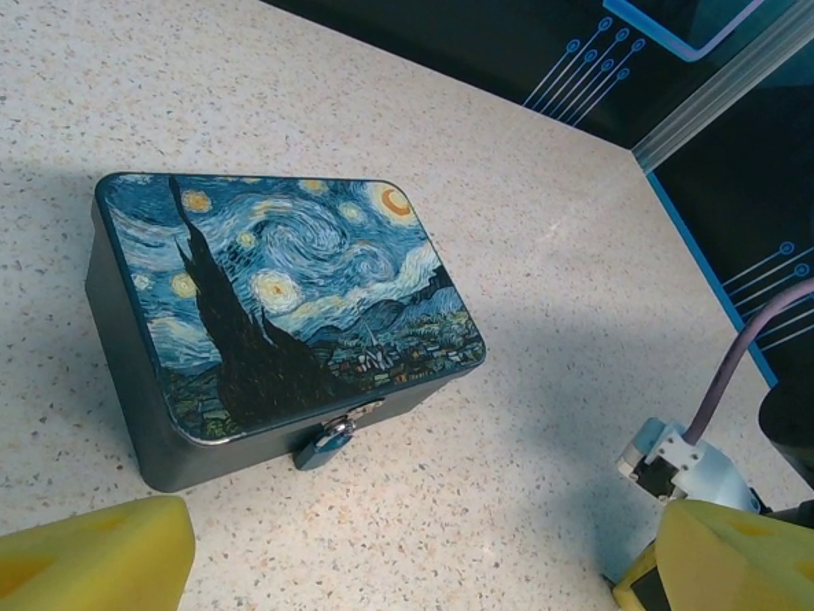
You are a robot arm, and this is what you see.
### Do you know how far the fingertips are from the starry-night tin at (273, 315)?
a. 0.340 meters
b. 0.162 meters
c. 1.502 meters
d. 0.715 meters
b

